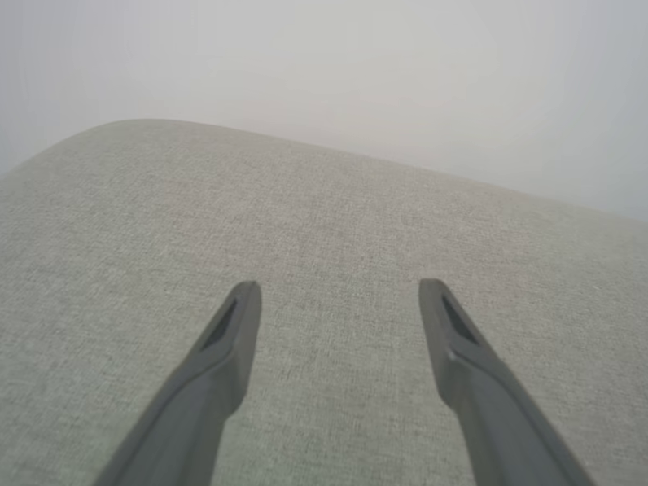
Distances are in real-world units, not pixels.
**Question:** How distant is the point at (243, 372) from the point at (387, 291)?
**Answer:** 0.163 m.

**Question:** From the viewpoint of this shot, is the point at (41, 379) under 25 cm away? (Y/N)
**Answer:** Y.

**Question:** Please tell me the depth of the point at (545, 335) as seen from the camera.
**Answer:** 0.223 m.

